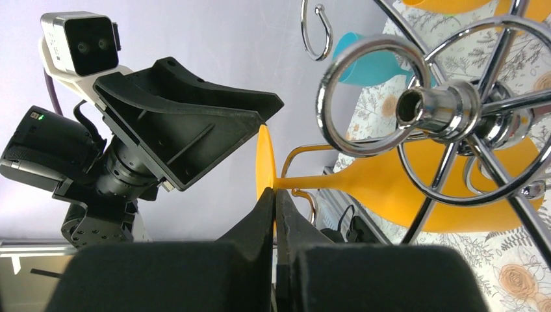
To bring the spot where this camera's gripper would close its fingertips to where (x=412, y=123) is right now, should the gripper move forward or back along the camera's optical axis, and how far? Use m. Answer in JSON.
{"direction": "back", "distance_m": 0.068}

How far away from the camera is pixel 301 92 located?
2.306 feet

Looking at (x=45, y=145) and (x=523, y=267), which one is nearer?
(x=45, y=145)

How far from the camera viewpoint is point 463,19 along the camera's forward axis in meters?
0.442

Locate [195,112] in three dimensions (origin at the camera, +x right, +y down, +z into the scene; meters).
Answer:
(-0.057, -0.032, 0.192)

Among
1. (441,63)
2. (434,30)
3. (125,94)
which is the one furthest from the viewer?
(434,30)

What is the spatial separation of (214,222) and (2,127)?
0.526m

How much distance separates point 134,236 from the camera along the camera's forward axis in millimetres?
344

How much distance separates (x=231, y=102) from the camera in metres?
0.233

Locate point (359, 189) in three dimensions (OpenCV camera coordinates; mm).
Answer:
(52, 19, 179)

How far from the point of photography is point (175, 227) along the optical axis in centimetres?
80.0

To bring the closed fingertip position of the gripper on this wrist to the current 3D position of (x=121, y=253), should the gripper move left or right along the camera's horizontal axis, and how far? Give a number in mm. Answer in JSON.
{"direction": "left", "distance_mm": 18}

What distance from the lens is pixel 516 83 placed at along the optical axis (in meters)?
0.362

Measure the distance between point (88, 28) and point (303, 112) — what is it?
55.6 centimetres

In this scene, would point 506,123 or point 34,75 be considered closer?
point 506,123

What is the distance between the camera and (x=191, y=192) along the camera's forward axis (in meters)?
0.761

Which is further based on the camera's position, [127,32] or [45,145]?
[127,32]

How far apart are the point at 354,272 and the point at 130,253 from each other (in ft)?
0.085

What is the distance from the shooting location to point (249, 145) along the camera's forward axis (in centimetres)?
73.7

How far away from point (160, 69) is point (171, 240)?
68.8 cm

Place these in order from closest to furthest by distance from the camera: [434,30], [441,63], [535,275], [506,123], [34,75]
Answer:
[506,123] < [535,275] < [441,63] < [434,30] < [34,75]

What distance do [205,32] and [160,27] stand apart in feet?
0.291

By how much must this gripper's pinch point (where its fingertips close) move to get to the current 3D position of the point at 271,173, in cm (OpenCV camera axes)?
(-0.3, -1.1, -0.4)

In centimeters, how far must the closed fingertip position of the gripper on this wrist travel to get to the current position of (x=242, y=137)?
6.3

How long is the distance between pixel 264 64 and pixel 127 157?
0.466 m

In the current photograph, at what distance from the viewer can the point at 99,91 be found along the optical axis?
202 mm

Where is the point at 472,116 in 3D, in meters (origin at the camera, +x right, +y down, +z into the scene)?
(0.056, -0.012, 0.080)
